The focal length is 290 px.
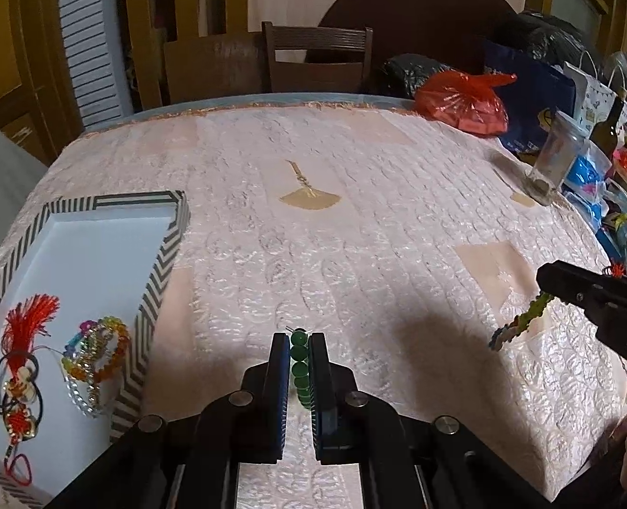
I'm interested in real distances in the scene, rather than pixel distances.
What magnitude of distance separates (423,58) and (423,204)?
75.2cm

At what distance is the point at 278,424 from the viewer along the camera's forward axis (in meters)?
0.07

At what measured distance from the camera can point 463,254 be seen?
312mm

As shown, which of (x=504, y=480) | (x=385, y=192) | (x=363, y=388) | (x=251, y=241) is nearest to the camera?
(x=504, y=480)

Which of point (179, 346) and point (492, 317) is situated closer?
point (179, 346)

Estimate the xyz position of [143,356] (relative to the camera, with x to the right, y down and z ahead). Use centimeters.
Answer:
(-13.2, 7.9, 19.0)

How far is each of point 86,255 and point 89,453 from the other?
0.22 m

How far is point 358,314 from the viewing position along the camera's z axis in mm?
250

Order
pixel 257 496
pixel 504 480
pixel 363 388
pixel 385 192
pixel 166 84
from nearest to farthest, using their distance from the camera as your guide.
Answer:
pixel 504 480, pixel 257 496, pixel 363 388, pixel 385 192, pixel 166 84

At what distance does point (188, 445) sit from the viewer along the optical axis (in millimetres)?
60

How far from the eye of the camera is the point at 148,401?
7.01 inches

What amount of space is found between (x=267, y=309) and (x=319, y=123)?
389 millimetres

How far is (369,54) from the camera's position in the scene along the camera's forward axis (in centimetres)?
87.3

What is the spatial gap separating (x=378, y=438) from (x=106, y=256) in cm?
31.9

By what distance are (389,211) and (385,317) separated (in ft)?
0.50

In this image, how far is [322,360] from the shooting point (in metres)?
0.10

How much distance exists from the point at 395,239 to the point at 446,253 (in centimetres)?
6.3

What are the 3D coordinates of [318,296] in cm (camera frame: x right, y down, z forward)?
(0.4, 3.8, 25.9)

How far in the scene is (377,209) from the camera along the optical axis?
348mm

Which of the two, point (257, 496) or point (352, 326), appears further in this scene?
point (352, 326)

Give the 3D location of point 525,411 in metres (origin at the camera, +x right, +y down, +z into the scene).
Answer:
(0.200, 0.141, 0.189)

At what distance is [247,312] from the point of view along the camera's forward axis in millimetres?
242

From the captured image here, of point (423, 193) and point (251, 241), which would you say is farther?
point (423, 193)
